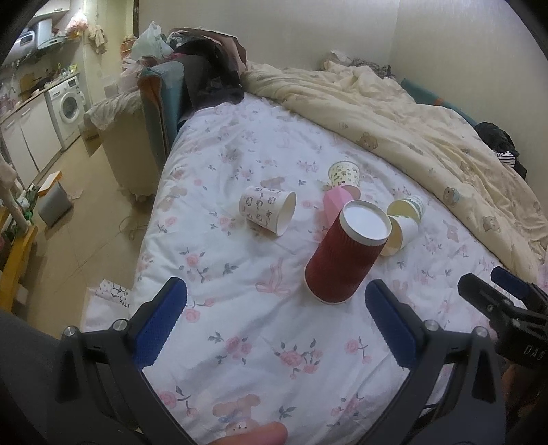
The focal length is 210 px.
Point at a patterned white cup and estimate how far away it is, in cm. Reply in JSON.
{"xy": [267, 209], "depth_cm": 30.4}
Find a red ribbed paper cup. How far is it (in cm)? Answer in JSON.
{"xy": [344, 255], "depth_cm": 21.5}
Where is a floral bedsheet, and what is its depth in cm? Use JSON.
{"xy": [240, 325], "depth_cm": 22.7}
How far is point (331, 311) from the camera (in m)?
0.260
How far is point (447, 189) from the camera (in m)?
0.412
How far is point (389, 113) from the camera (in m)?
0.737
